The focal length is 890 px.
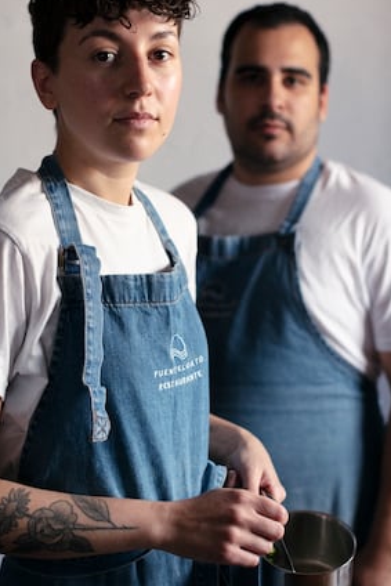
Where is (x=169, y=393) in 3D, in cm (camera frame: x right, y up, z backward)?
(-3, -12, -106)

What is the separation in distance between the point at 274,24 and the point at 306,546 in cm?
95

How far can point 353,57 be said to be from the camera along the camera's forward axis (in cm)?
201

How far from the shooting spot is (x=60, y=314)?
974mm

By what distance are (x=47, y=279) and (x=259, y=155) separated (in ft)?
2.49

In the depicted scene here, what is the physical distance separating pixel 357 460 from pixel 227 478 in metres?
0.47

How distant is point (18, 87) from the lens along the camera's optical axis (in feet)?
5.28

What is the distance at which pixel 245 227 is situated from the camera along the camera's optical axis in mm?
1643

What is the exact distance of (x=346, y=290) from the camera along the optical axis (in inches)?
60.7

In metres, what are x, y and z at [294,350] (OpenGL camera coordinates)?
(0.17, -0.10, -1.52)

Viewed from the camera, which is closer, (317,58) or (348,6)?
(317,58)

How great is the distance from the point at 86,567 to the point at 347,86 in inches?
52.9

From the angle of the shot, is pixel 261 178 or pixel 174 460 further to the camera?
pixel 261 178

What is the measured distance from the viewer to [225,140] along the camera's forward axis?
1905 mm

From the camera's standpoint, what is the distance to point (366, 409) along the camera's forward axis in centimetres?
160

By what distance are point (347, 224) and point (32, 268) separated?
2.47 feet

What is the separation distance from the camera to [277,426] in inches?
59.5

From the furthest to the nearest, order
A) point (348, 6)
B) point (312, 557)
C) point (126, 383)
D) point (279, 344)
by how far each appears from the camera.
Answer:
point (348, 6) → point (279, 344) → point (312, 557) → point (126, 383)

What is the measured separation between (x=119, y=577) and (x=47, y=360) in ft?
0.89

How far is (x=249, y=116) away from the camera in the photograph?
64.4 inches

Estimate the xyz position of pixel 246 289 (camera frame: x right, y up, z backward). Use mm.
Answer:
(88, 6, -1545)

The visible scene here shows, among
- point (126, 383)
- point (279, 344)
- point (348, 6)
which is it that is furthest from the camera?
point (348, 6)
